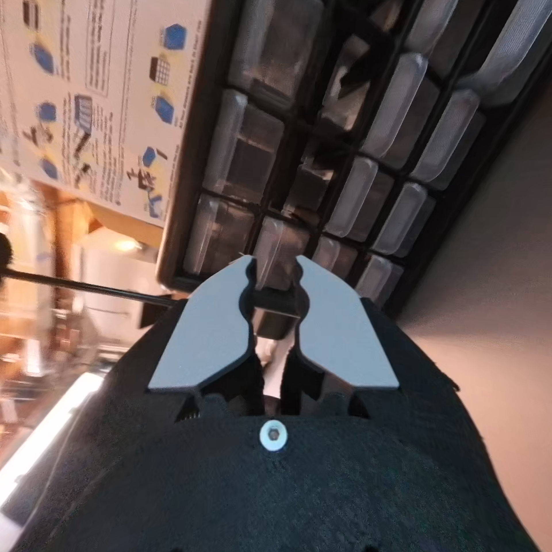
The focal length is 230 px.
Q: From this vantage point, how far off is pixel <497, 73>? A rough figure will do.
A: ~0.14 meters.
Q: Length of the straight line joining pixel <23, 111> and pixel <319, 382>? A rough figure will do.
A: ~0.49 meters.
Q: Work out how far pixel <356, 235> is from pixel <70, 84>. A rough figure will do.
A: ~0.40 meters.
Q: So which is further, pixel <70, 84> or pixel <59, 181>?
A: Pixel <59, 181>.
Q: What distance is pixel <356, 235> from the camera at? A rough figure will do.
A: ~0.19 meters.
